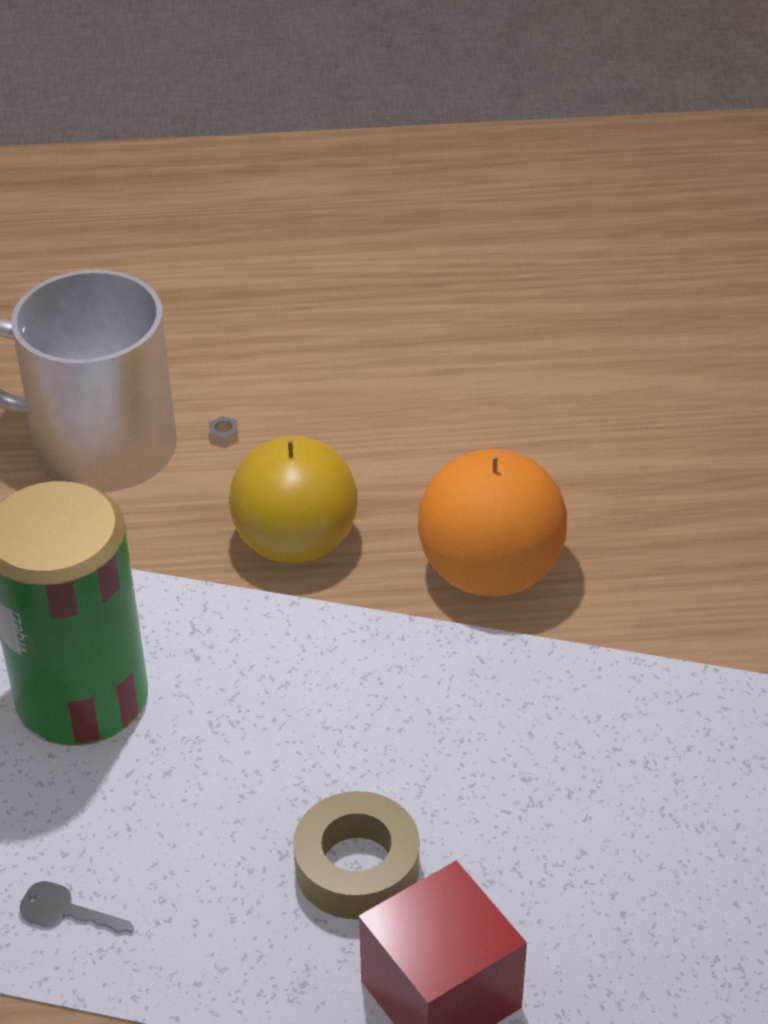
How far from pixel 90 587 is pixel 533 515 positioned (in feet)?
0.76

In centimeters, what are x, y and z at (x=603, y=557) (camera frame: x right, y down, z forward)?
(11.8, 2.4, 101.9)

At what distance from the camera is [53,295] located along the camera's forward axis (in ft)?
3.45

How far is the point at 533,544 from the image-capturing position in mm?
956

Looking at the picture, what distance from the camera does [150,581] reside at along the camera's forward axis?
1.01 metres

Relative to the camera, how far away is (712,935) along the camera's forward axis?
84.7cm

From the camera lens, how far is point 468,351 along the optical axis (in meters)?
1.15

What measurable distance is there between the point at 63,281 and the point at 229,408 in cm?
12.5

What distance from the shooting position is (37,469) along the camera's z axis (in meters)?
1.07

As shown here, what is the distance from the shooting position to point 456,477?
0.97 meters

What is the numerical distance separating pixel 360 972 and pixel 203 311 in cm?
48.2

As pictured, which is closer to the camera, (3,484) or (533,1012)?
(533,1012)

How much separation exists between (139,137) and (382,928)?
93.56 inches

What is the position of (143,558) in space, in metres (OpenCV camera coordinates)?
(-0.129, 0.025, 1.022)

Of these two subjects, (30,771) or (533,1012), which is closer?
(533,1012)

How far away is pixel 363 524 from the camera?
1.04 meters
